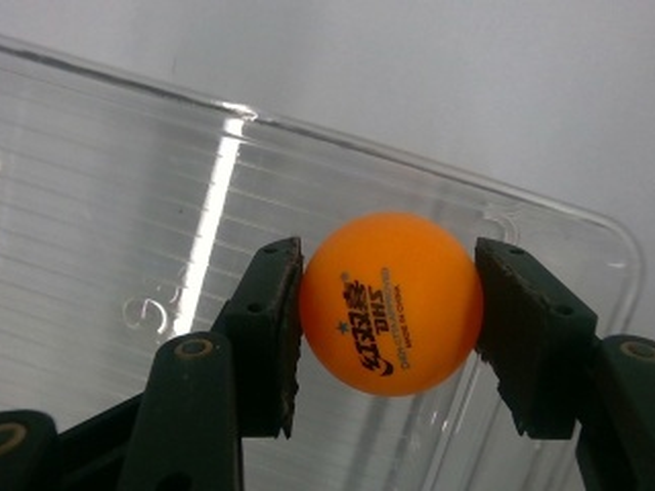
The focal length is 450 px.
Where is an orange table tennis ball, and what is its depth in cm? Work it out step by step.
Location: (389, 293)
Edges: (299, 303), (482, 303)
Apparent size = 482 − 299 = 183 px
Physical size ≈ 3.4 cm
Distance from the camera = focal length × physical size ÷ apparent size = 450 × 3.4 ÷ 183 = 8.4 cm
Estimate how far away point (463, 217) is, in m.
0.165
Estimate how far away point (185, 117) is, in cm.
17.1
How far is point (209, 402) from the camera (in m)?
0.055
